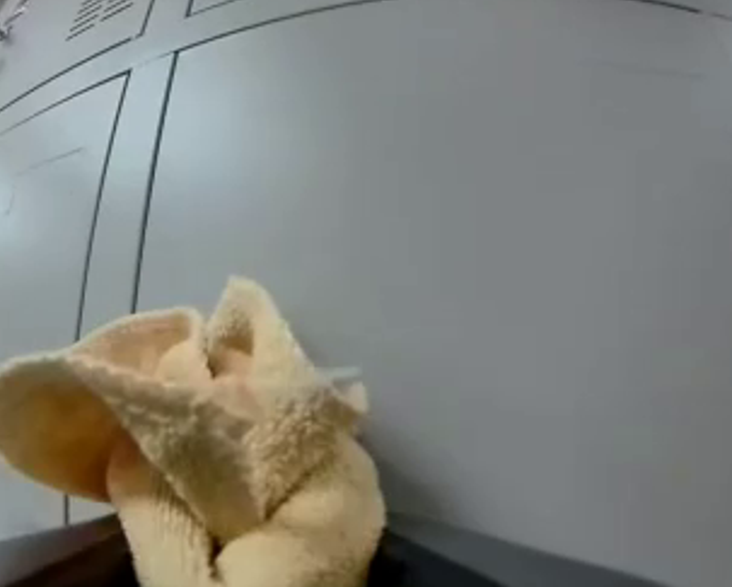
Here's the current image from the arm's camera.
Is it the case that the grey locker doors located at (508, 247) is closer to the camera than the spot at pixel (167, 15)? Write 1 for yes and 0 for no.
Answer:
1
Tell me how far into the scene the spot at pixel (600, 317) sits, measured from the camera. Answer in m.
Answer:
About 0.106 m
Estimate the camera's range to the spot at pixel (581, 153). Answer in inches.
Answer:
About 4.7 in
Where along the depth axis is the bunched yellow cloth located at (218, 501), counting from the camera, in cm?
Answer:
About 5.8 cm
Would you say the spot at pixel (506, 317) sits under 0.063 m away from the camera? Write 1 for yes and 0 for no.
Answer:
0
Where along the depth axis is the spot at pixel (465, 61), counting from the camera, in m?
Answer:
About 0.132 m
